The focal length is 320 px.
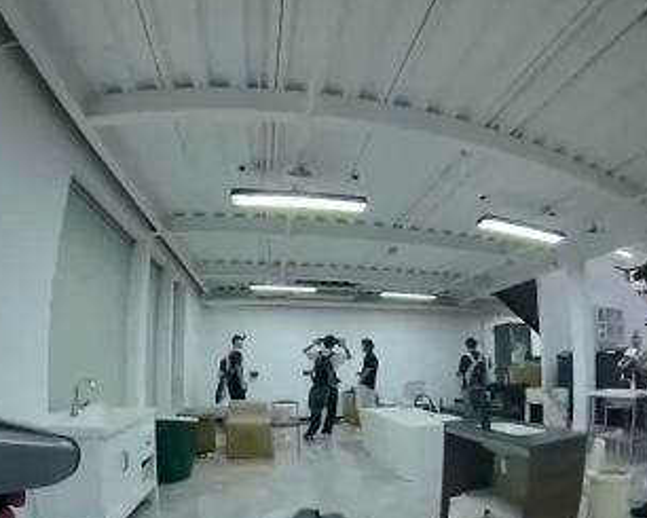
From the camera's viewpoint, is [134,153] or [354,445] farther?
[354,445]

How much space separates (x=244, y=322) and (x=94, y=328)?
2.770m

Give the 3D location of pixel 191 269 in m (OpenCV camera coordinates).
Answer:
(-1.989, 0.098, 4.703)

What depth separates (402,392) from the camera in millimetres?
4895

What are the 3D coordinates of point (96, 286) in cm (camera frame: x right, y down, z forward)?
(-202.8, 14.3, 253.7)

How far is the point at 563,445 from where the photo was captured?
122.1 cm

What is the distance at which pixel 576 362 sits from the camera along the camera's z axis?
3743mm

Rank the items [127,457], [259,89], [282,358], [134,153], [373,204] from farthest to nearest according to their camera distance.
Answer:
[282,358] > [373,204] > [134,153] > [259,89] > [127,457]

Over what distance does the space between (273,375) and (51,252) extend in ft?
12.421

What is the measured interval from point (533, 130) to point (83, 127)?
10.503 feet

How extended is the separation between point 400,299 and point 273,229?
8.836 ft

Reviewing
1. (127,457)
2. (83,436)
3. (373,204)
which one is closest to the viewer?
(83,436)

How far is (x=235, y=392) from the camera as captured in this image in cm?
445.2

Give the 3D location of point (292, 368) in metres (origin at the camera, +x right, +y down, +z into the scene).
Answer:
(-0.495, 1.741, 4.898)

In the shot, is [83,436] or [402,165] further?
[402,165]

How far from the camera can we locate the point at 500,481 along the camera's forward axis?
1693 mm

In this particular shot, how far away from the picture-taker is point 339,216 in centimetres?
390.8

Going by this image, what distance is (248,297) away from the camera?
5.178 metres

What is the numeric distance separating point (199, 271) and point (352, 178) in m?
2.963

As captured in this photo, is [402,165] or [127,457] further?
[402,165]

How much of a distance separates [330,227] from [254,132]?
169.7 cm

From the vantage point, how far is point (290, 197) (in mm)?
2788

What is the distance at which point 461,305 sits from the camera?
5553 mm
